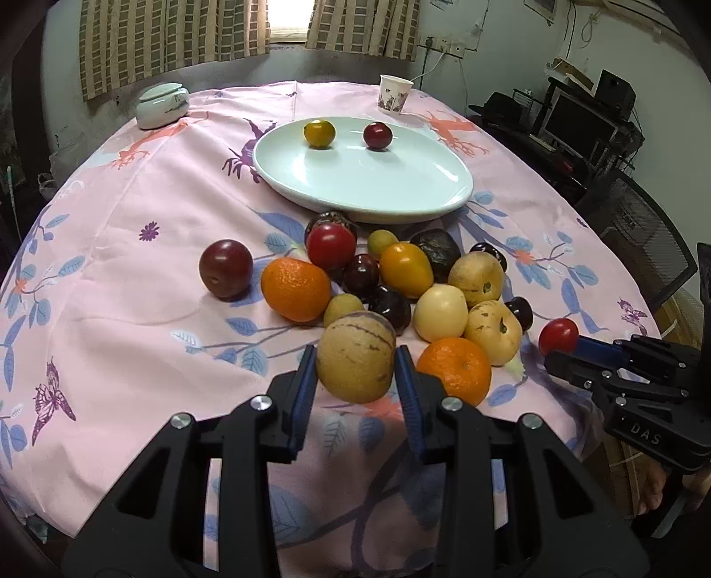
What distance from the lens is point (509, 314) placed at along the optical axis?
0.169m

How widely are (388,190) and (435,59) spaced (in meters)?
1.236

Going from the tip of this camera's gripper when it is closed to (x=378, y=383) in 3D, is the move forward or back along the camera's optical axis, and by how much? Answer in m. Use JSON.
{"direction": "back", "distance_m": 0.028}

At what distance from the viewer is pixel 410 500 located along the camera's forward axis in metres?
0.098

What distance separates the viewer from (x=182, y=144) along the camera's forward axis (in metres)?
0.339

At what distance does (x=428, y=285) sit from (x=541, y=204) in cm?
30.0

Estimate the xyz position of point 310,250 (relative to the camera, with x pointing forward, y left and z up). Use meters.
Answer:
(0.177, 0.030, 0.021)

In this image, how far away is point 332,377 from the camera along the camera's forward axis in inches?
4.00

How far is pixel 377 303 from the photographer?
17.1cm

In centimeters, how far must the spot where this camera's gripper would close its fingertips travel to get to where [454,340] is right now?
5.9

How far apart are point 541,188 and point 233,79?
1219 mm

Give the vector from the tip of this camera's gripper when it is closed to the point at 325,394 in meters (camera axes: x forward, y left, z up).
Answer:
(0.018, 0.017, -0.030)

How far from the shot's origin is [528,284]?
0.752 feet

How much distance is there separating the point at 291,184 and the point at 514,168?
38.7cm

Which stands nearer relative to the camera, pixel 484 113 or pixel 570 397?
pixel 570 397

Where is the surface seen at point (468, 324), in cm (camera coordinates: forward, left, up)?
(16.7, -7.4, -2.8)

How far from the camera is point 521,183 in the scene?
365mm

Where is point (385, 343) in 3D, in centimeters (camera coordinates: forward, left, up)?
(10.8, -1.2, -2.4)

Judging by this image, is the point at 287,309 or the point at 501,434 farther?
the point at 287,309

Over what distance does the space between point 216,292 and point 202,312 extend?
1.8 cm

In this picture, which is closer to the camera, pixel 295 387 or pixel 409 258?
pixel 295 387

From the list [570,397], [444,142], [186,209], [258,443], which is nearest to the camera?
[258,443]

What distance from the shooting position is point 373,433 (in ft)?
0.381

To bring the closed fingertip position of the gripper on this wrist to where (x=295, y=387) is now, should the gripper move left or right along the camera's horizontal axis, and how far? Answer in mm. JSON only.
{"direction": "left", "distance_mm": 20}

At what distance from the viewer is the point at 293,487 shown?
0.335 ft

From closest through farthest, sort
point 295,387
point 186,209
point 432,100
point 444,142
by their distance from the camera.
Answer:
point 295,387
point 186,209
point 444,142
point 432,100

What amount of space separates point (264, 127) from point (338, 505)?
0.477 meters
